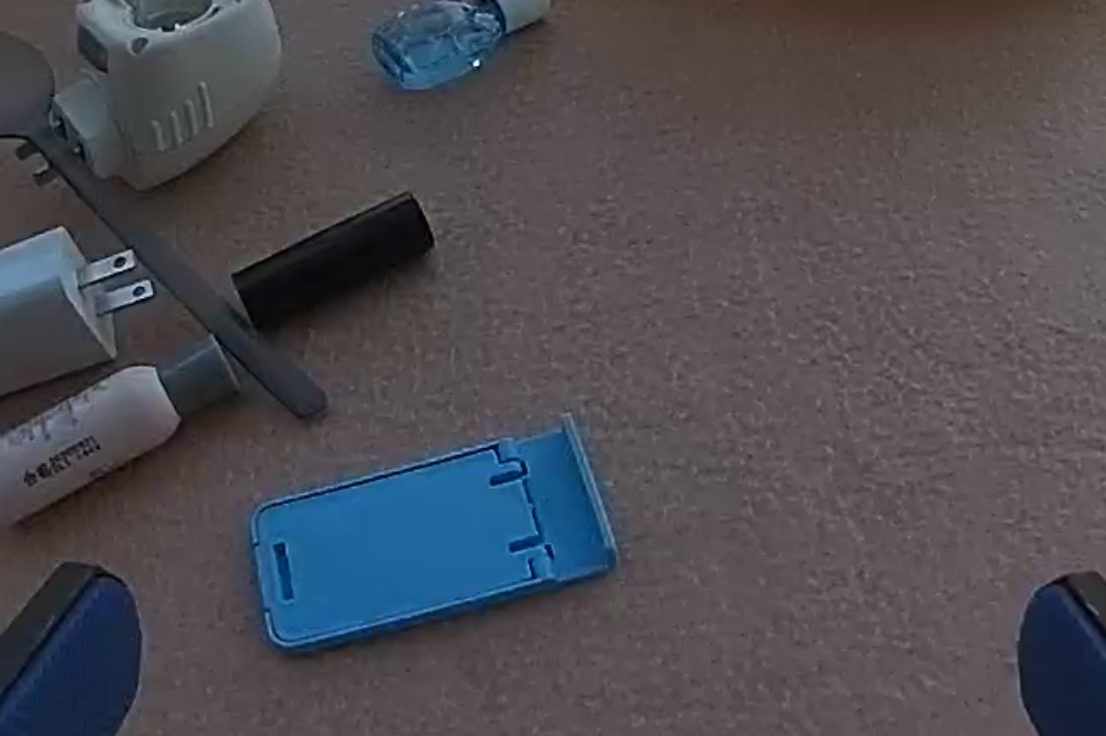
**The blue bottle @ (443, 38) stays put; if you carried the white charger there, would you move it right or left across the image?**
right

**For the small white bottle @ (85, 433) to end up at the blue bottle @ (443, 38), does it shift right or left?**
right

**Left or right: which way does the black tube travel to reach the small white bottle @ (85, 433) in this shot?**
left

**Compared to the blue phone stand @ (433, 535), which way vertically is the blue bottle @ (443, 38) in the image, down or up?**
up

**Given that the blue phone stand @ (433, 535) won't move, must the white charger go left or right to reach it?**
right

